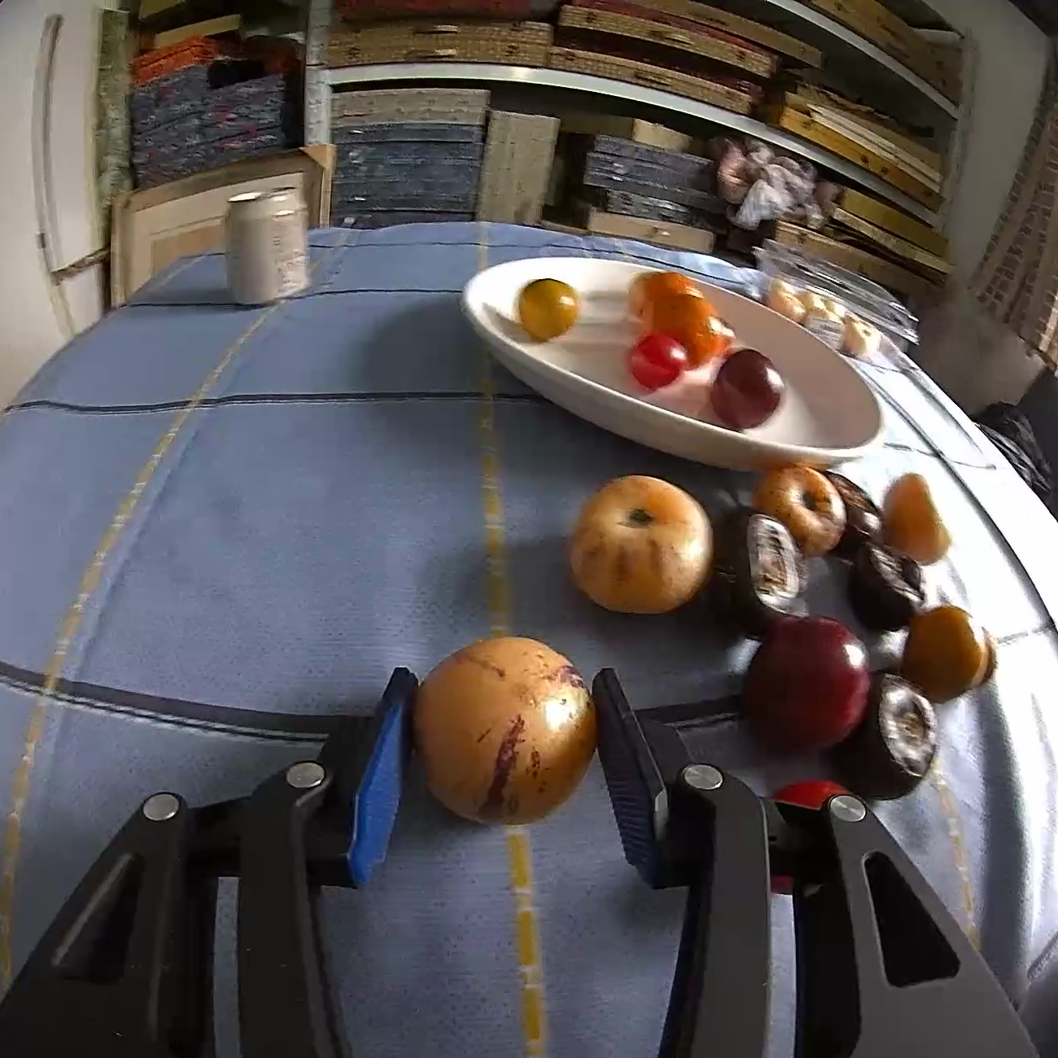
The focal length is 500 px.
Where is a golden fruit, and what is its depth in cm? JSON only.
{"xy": [505, 736], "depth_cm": 9.5}
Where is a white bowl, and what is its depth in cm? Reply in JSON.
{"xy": [827, 420], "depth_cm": 25.0}
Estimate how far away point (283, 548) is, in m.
0.16
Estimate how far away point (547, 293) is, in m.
0.25
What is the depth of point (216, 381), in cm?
23.5
